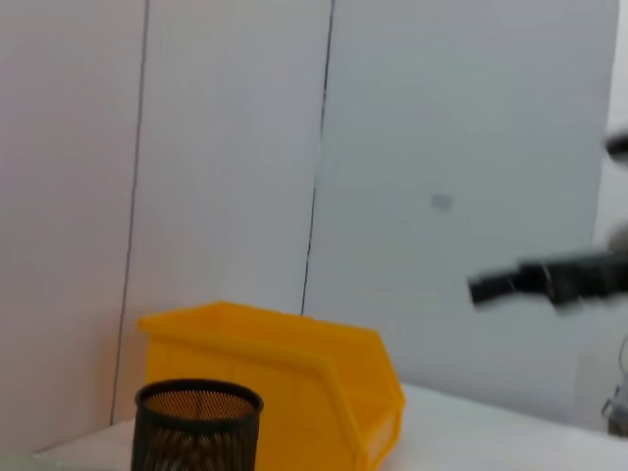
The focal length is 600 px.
Query: Find the real distance, not the image one, between the spot at pixel (402, 105) and the trash can at (285, 373). In centimetres, please. Digits only.
Result: 54.0
Query: does the camera sit more than 20 cm from the trash can at (285, 373)
Result: yes
Query: Range to the spot at pixel (555, 220), in centimetres? Digits only.
Result: 81.1
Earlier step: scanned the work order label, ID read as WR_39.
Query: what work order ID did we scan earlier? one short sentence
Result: The work order ID scanned earlier was WR_39.
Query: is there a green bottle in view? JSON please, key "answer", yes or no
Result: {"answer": "no"}
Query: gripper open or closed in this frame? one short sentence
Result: I can't tell, because the gripper's jaws aren't clearly visible in this frame.
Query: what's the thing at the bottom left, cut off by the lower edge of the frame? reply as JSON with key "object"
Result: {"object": "black mesh cup"}
